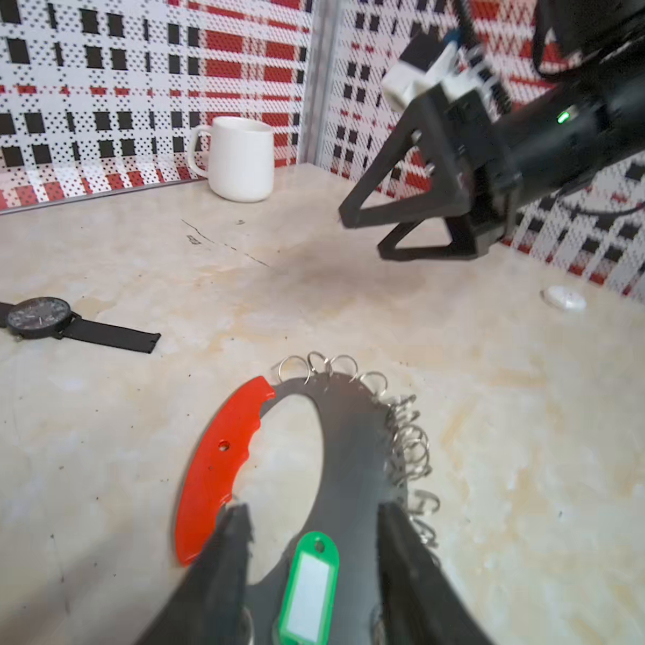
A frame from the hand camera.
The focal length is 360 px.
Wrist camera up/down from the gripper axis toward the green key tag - down
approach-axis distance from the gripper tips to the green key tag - 3.7 cm
